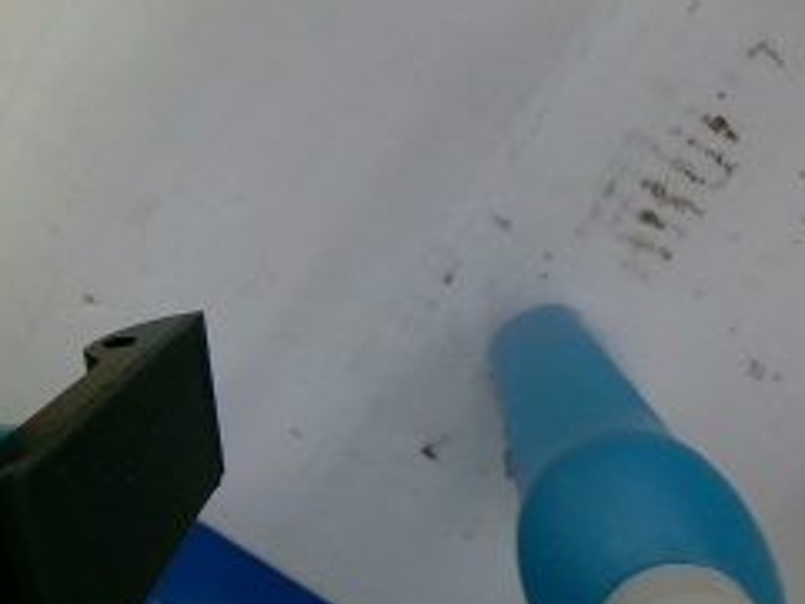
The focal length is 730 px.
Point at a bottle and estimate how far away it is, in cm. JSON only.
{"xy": [649, 582], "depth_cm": 13.1}
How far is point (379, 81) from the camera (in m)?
0.283
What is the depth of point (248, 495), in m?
0.316
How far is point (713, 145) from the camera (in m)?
0.291
